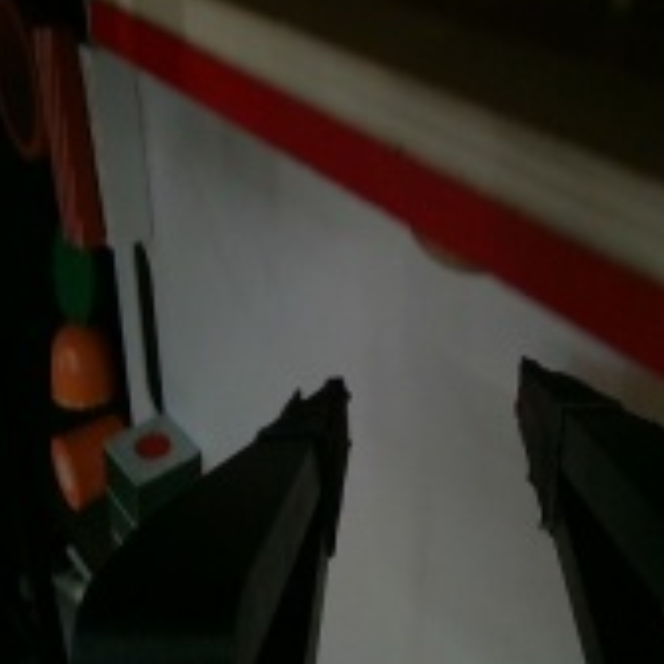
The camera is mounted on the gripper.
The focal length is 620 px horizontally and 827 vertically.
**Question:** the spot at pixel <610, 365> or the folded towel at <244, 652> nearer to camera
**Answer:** No folded towel visible.

